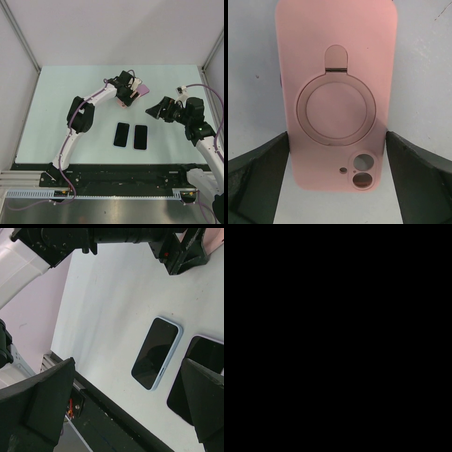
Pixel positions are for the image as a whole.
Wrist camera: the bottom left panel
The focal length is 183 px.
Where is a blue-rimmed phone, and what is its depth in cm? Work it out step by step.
Position in the image: (158, 353)
Edges: (141, 383), (170, 321)
Span in the image = sqrt((170 - 141)^2 + (383 - 321)^2) = 68 px
Actual span ≈ 14.8 cm
Depth = focal length * actual span / span in the image = 183 * 14.8 / 68 = 39.8 cm
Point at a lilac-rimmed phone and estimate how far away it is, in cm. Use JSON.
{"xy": [209, 353], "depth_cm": 30.0}
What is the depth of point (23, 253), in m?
0.228
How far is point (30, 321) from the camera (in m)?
0.770
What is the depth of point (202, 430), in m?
0.106
